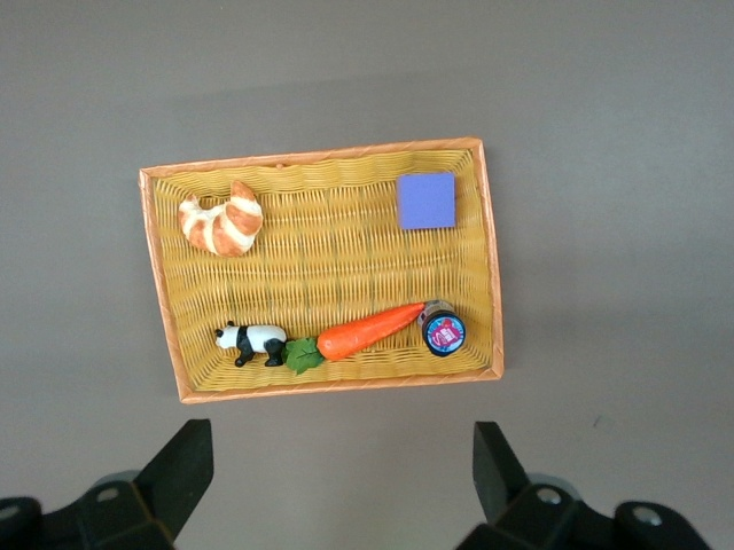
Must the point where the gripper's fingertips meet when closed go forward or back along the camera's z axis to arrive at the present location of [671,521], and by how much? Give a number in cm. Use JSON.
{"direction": "back", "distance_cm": 7.1}

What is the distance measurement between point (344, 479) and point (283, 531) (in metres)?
0.118

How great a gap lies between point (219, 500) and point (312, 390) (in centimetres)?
24.7

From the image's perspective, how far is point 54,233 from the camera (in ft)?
1.885

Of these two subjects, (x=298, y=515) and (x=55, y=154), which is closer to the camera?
(x=55, y=154)

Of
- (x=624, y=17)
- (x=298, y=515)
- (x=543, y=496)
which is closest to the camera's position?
(x=543, y=496)

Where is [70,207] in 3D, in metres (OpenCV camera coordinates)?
(-0.389, -0.093, 0.570)

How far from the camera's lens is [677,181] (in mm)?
561

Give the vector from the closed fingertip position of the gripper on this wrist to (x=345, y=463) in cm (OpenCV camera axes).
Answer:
(-2.4, 19.1, 44.8)

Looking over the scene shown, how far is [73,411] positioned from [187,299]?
24.4cm

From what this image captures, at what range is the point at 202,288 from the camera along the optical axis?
0.570 meters

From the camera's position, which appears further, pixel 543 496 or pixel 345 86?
pixel 345 86

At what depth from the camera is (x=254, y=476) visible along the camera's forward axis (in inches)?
24.23

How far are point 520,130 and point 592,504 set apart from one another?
0.522m

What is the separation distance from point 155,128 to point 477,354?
492 mm

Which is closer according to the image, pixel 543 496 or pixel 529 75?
pixel 543 496

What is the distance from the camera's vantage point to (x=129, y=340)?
59.2 cm

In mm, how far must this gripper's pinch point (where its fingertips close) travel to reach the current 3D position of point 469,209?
409

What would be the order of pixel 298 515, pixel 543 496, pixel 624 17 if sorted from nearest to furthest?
pixel 543 496 < pixel 624 17 < pixel 298 515

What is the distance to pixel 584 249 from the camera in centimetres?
57.2

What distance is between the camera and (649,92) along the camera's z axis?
0.547 meters

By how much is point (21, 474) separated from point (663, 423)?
2.923 feet

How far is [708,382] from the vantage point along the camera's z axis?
23.36 inches

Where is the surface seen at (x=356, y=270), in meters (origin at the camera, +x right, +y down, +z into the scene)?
(-0.019, -0.011, 0.572)

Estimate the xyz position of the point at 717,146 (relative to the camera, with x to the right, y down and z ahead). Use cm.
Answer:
(43.6, -16.9, 55.5)

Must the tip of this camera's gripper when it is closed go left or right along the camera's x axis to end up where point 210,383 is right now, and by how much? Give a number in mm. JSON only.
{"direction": "left", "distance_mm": 189}

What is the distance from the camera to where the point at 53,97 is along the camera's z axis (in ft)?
1.816
